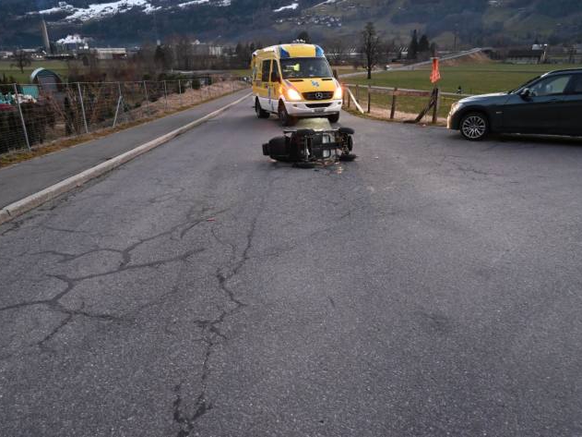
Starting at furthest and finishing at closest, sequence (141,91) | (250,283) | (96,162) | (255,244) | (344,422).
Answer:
(141,91), (96,162), (255,244), (250,283), (344,422)

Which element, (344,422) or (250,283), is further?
(250,283)

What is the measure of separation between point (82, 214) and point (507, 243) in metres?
5.50

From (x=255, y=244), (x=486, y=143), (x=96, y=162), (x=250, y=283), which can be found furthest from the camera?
(x=486, y=143)

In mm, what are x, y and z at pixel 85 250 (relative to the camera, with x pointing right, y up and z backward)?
(-2277, -357, -4655)

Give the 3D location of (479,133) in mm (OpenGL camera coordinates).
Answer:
(5064, 2285, -11480)

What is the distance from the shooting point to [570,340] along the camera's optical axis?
9.77ft

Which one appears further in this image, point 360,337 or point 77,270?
point 77,270

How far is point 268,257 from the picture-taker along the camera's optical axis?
14.4ft

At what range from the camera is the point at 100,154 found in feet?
33.4

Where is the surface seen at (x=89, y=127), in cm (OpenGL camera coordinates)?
(-758, 342, -1578)

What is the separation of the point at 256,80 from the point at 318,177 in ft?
42.5

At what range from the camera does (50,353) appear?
2894 mm

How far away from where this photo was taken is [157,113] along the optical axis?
23458 mm

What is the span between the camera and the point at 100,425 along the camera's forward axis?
7.47ft

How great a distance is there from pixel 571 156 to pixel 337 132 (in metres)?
5.19

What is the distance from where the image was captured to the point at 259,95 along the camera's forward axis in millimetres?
19013

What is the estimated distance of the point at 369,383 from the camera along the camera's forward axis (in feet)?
8.44

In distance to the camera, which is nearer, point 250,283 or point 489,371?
point 489,371

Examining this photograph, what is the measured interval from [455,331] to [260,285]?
1637mm

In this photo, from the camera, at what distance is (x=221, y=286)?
3.79m

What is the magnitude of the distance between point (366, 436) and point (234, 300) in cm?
166

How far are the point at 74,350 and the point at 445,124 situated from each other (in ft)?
48.9
